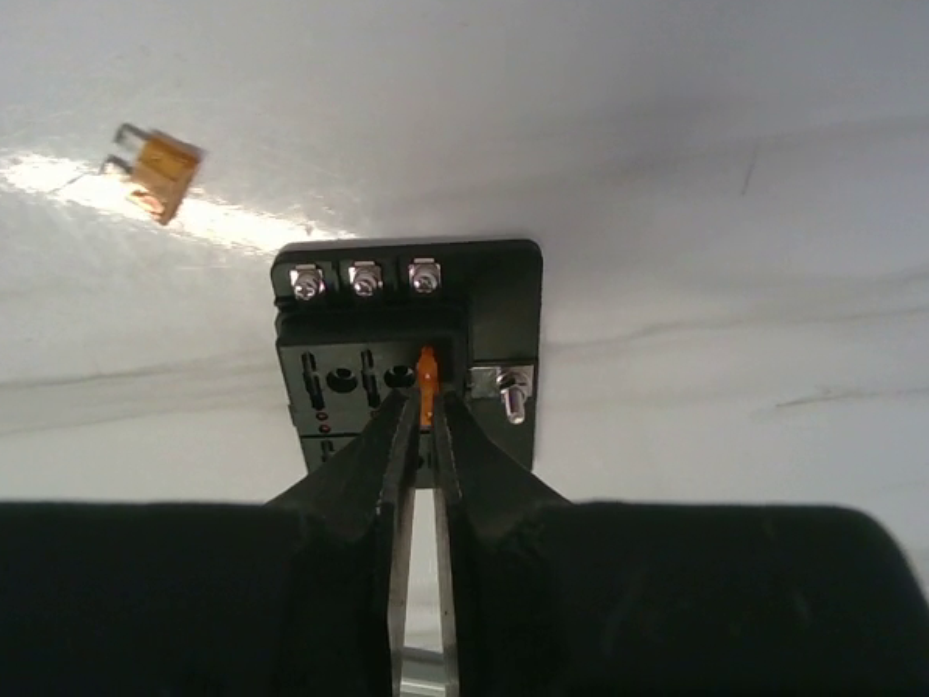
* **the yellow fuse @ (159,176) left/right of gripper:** left
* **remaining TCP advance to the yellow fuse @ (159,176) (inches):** 1.6
